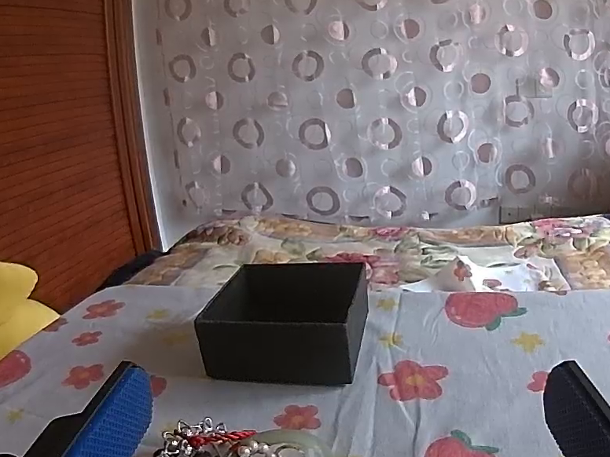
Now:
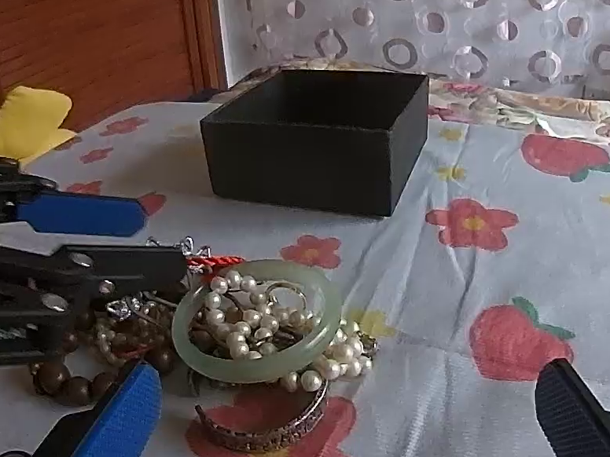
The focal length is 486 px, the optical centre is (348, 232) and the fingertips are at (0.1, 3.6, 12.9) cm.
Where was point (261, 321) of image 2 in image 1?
out of view
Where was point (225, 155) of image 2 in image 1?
[216, 348]
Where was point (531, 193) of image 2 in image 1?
[456, 347]
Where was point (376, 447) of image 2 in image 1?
out of view
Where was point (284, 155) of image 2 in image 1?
[264, 348]
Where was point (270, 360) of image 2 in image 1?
out of view
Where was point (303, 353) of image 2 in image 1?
out of view
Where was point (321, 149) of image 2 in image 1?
[293, 342]
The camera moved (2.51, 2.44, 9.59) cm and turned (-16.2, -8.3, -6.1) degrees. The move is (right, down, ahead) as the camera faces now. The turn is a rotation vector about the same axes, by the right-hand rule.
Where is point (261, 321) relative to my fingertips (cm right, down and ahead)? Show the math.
Same point in image 1: out of view, so can't triangulate
Estimated depth ≈ 19.7 cm
Right of the camera = (x - centre x) · depth / focal length = (261 - 348) · 19.7 / 486 = -3.5 cm
Down from the camera = (y - centre y) · depth / focal length = (321 - 232) · 19.7 / 486 = 3.6 cm
From the fingertips = (right, down, depth) - fingertips = (-3.5, 3.6, 19.7) - (0.1, 3.6, 12.9) = (-3.6, 0.0, 6.8) cm
If I closed now, would that point be between the fingertips? no
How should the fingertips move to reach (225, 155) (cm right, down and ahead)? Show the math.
Same point in image 1: (216, 348)
Lens distortion: too large to triangulate
Estimated depth ≈ 30.5 cm
Right of the camera ≈ -7.9 cm
Down from the camera ≈ -5.0 cm
From the fingertips = (right, down, depth) - fingertips = (-7.9, -5.0, 30.5) - (0.1, 3.6, 12.9) = (-8.0, -8.6, 17.6) cm
If I closed now, would that point be between the fingertips? no
